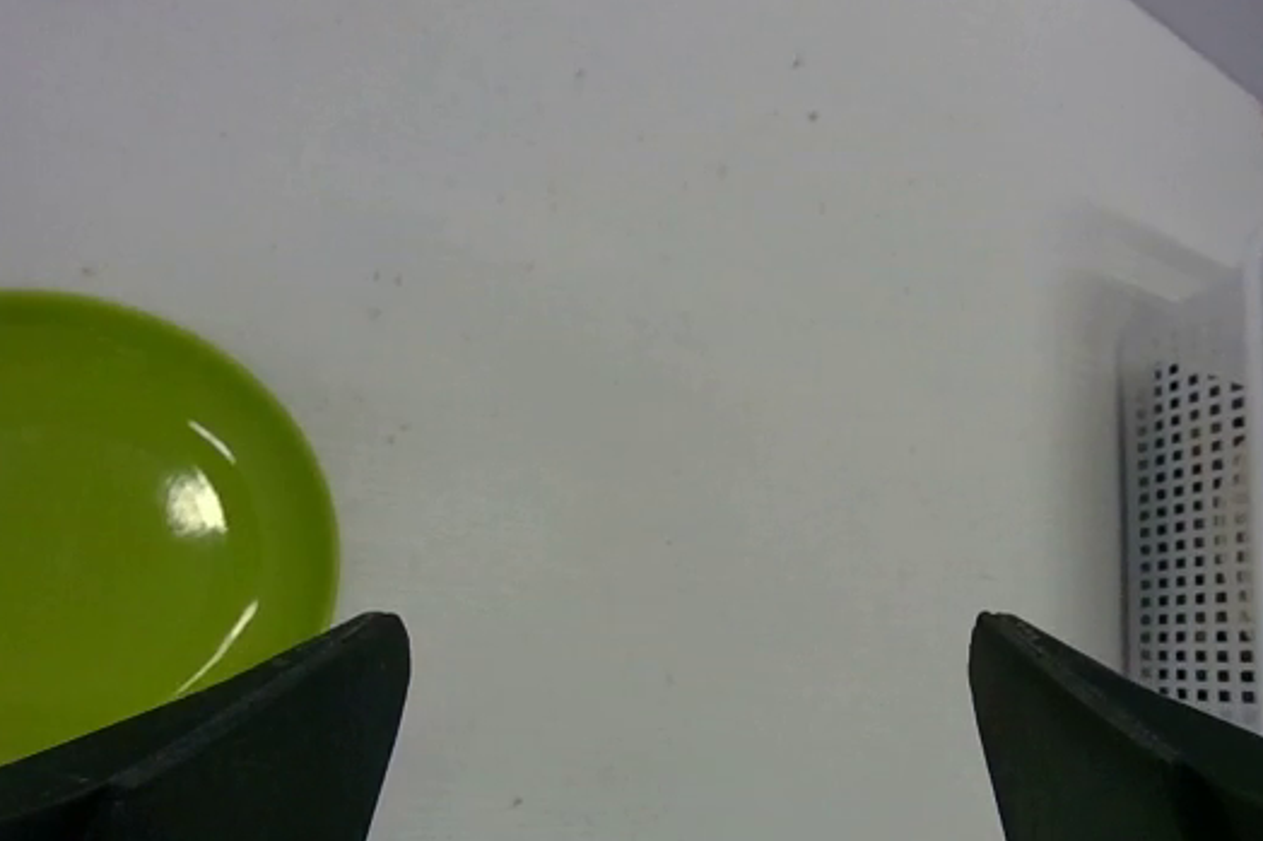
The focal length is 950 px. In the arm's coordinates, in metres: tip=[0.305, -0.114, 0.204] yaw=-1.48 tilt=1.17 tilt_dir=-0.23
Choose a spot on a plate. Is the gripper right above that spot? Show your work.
Plate: pixel (141, 519)
Where the gripper would land: (343, 673)
Error right in the picture ≈ -0.062 m
Error up in the picture ≈ 0.044 m
Picture right, in the arm's axes = (cos(yaw), sin(yaw)) = (cos(-1.48), sin(-1.48)) = (0.091, -0.996)
Picture up, in the arm's axes = (-sin(yaw), cos(yaw)) = (0.996, 0.091)
Move = error right * picture right + error up * picture up = -0.062 * (0.091, -0.996) + 0.044 * (0.996, 0.091) = (0.038, 0.066) m
Target = tip + move = (0.305, -0.114) + (0.038, 0.066) = (0.343, -0.048) m
Distance to move = sqrt(0.038^2 + 0.066^2) = 0.076 m
Lined up (within 0.02 m)? 0.076 >= 0.02, so no
